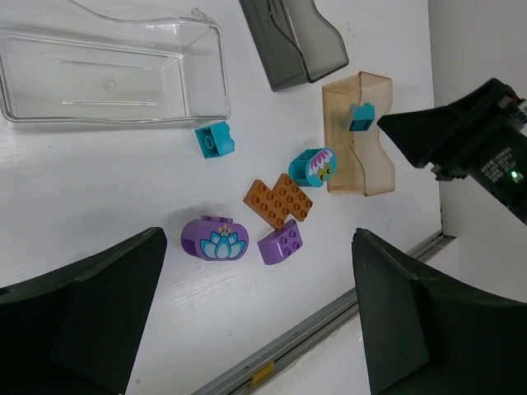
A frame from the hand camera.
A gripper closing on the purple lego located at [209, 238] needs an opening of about 4.3cm.
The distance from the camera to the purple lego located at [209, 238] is 31.1cm.
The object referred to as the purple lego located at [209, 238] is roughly 6.9cm long.
